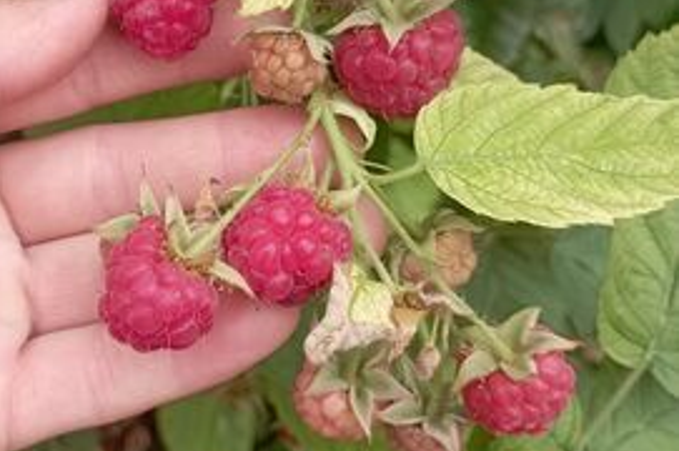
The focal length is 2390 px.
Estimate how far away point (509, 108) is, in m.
0.41
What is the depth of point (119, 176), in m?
0.50
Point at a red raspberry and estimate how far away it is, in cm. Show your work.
Position in the image: (154, 294)
Opposite edges: (124, 239), (184, 347)
Apparent size = sqrt((184 - 124)**2 + (347 - 239)**2) = 124 px
Real size ~ 2.1 cm
Distance = focal length * real size / apparent size = 2390 * 2.1 / 124 = 40.5 cm
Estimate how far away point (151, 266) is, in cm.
41.1
